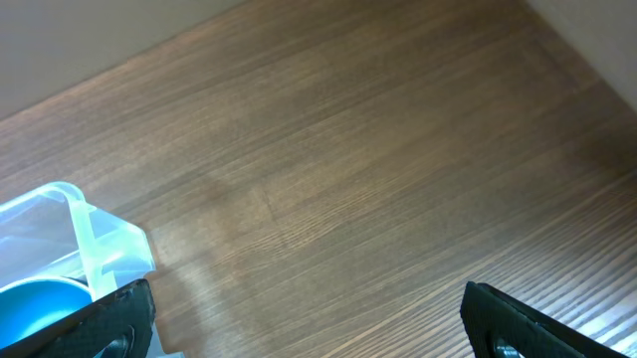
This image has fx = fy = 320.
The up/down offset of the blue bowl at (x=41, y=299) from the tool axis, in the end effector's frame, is 19.9 centimeters down.
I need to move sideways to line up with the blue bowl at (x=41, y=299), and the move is 30.5 centimeters left.
